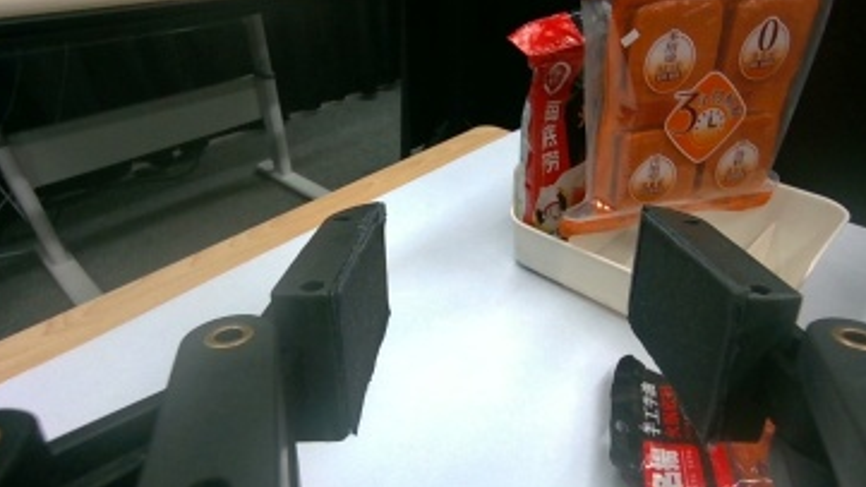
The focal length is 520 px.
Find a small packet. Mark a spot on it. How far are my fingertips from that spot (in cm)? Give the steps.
Where the fingertips would meet: pixel (500, 246), depth: about 10.8 cm
Small packet: pixel (550, 178), depth: about 42.6 cm
Forward = object depth - fingertip depth = 42.6 - 10.8 = 31.8 cm
Right of the fingertips: about 5.5 cm
Down from the fingertips: about -6.9 cm
Straight-line distance = sqrt(forward^2 + right^2 + down^2) = sqrt(31.8^2 + 5.5^2 + (-6.9)^2) = 33.0 cm
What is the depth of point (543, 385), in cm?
36.4
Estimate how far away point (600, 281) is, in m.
0.412
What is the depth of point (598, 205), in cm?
39.8
